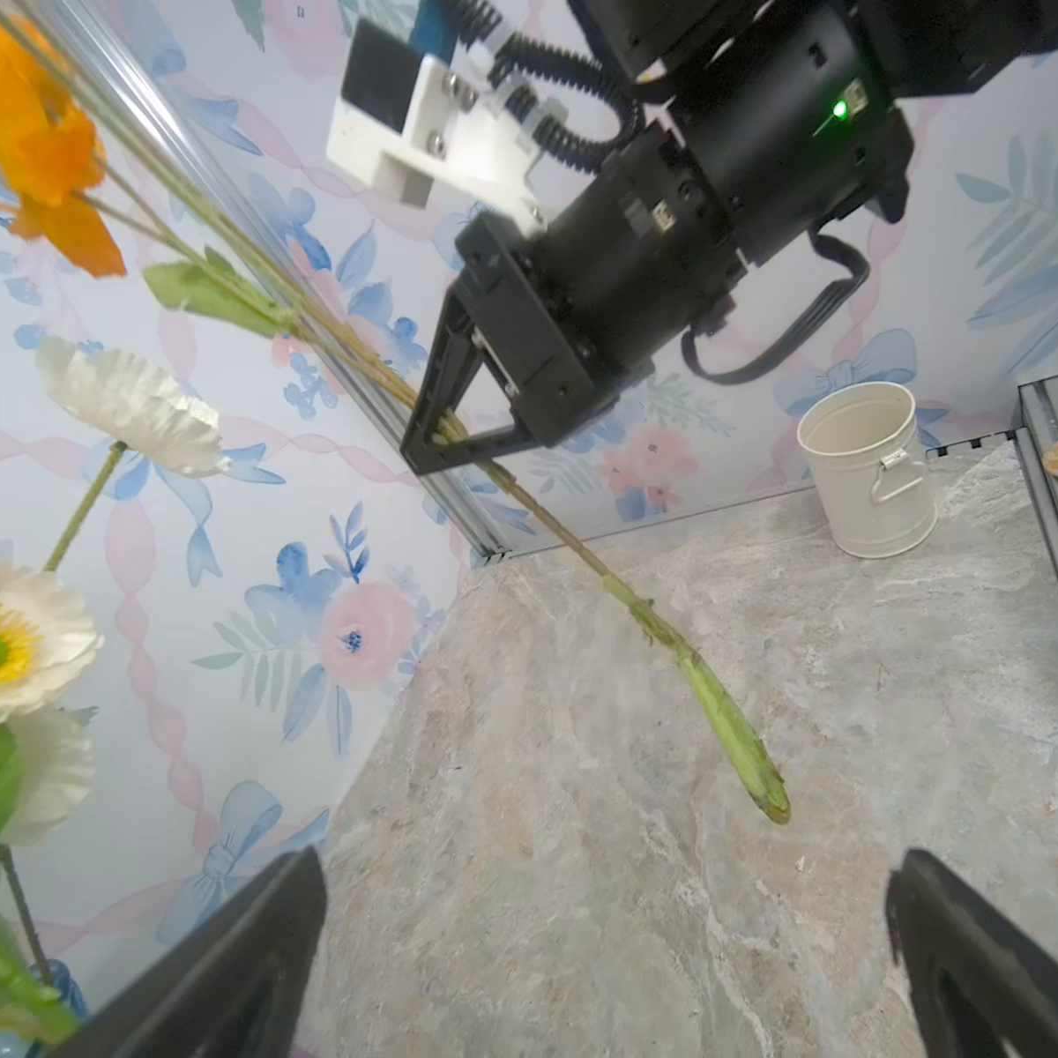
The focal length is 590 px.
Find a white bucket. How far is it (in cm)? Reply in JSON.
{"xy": [856, 428], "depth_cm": 54.0}
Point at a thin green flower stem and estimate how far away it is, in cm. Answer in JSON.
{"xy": [56, 1023], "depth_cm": 15.3}
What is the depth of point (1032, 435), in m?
0.558
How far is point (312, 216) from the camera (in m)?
0.690
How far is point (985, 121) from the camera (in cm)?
46.6
